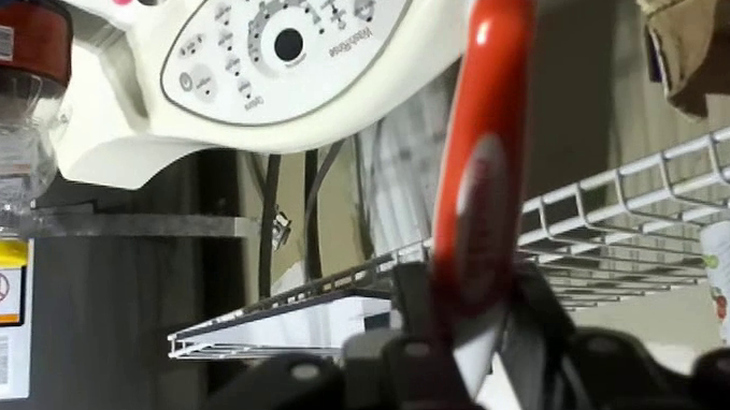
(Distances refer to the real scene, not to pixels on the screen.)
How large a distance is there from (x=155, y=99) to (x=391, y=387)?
0.710 metres

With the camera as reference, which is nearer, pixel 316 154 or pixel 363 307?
pixel 363 307

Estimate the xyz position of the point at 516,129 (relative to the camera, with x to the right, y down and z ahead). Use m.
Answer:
(0.029, -0.014, 0.153)

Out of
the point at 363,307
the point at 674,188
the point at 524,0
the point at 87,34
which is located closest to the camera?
the point at 524,0

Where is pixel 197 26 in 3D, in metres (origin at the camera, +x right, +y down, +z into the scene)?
(-0.152, -0.162, 0.710)

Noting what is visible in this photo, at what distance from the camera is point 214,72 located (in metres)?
0.713

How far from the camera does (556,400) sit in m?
0.139

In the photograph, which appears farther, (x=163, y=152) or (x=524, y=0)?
(x=163, y=152)

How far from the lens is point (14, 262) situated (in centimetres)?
65.6

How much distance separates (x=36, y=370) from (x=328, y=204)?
460 millimetres

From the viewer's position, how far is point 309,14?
0.625 meters

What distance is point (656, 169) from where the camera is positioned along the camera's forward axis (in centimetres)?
40.5

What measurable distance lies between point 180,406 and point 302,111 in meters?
0.692

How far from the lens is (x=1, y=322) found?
3.295 feet

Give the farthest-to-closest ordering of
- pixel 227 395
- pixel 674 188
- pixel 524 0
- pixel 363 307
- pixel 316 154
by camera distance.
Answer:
1. pixel 316 154
2. pixel 363 307
3. pixel 674 188
4. pixel 524 0
5. pixel 227 395

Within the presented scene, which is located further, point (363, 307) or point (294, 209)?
point (294, 209)

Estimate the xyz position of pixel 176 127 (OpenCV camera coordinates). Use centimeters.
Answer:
(-18.5, -7.7, 76.9)

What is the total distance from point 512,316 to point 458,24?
1.454ft

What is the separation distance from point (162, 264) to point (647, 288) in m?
0.801

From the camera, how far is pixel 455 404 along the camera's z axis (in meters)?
0.107

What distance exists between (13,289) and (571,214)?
0.809m

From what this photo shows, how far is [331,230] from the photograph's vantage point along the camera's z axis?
114.4 centimetres

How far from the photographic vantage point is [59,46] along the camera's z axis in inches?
27.79
